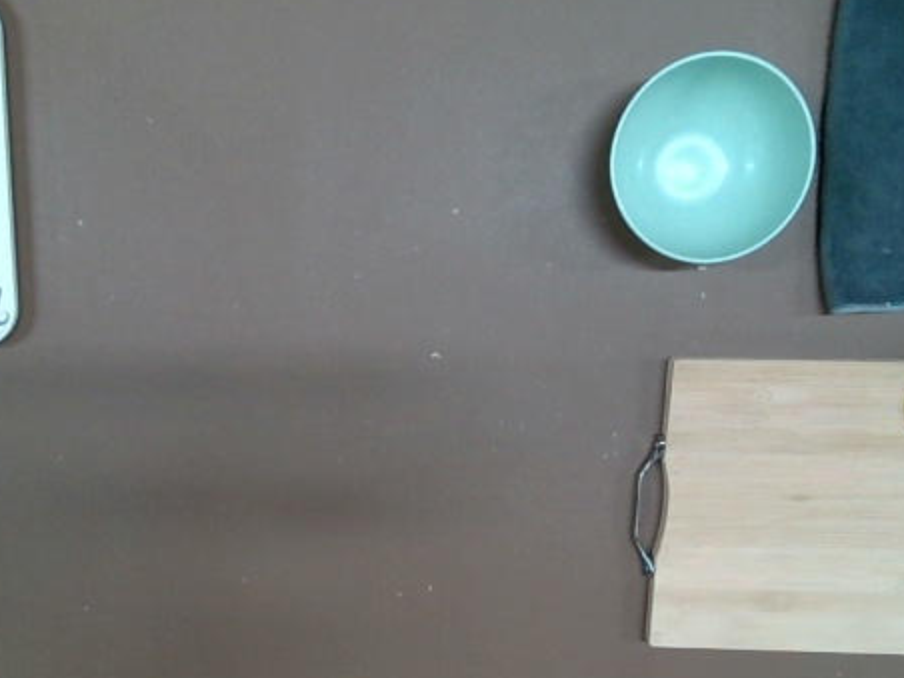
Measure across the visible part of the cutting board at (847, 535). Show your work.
Real size ≈ 23.6 cm
Edges: (844, 650), (854, 362)
Size in the image = √((854 - 844)² + (650 - 362)²) = 288 px
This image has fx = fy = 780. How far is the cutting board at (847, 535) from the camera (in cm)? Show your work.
Distance = focal length · real size / size in the image = 780 · 23.6 / 288 = 63.9 cm
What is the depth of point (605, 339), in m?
0.59
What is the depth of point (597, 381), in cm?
59.9
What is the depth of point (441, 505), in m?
0.63
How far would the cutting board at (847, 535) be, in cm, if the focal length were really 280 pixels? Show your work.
Distance = focal length · real size / size in the image = 280 · 23.6 / 288 = 22.9 cm
